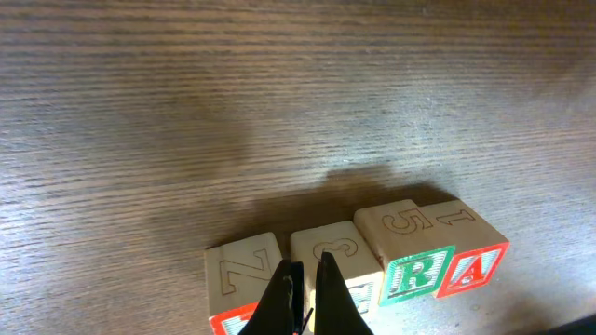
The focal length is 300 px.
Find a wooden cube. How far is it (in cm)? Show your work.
Pixel: (413, 250)
Edge pixels: (394, 203), (423, 293)
Size in the image = sqrt((423 - 394)**2 + (293 - 203)**2) = 95 px
True size ~ 4.0 cm
Distance from the camera = focal length * true size / size in the image = 300 * 4.0 / 95 = 12.6 cm
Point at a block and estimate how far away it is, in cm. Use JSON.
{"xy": [240, 261], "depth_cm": 11.8}
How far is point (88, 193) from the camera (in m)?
0.098
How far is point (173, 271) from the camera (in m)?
0.126
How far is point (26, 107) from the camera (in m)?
0.081
